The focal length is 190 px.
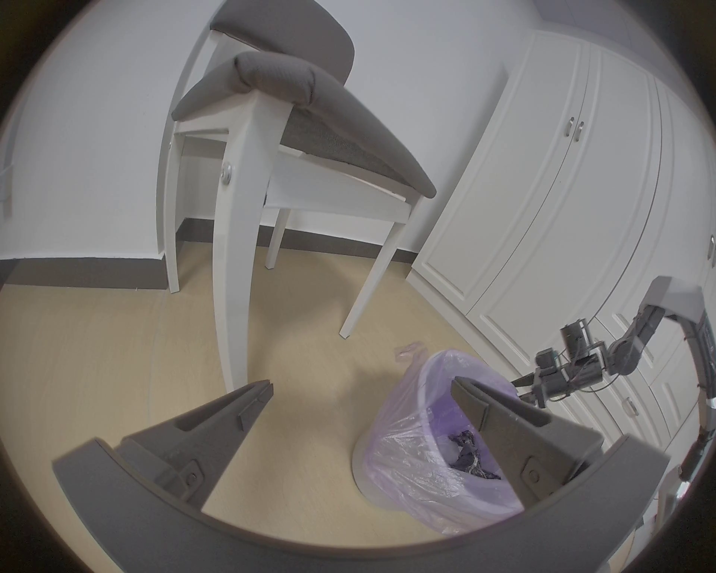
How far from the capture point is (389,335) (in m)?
0.633

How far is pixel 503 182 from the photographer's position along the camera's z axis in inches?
25.07

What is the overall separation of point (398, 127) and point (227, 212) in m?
0.919

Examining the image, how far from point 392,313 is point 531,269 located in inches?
22.92

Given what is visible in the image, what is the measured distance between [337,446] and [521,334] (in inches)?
29.80

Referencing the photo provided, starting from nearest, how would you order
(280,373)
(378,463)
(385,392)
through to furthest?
1. (378,463)
2. (280,373)
3. (385,392)

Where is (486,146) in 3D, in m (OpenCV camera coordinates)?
(0.601, -0.660, 0.666)

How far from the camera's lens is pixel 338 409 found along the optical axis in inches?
14.24

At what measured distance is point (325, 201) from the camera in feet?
0.521

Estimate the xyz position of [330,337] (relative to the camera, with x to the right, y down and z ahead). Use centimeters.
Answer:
(-7.4, 13.6, 52.3)

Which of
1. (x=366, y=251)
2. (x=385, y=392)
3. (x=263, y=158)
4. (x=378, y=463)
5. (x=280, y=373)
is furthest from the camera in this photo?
(x=366, y=251)

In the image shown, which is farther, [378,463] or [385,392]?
[385,392]

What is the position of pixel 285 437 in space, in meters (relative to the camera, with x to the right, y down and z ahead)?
(-0.126, 0.263, 0.275)

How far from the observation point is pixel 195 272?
0.479m

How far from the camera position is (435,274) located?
36.42 inches

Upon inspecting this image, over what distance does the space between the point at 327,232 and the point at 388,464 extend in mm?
875

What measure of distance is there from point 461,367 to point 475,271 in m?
0.655

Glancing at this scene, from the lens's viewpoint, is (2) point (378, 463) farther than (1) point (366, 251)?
No

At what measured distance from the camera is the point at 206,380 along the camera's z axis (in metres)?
0.286

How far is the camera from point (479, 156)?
2.307 feet

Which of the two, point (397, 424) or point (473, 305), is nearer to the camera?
point (397, 424)

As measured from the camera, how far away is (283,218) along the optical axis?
0.566m

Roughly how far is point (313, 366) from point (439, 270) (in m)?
0.749
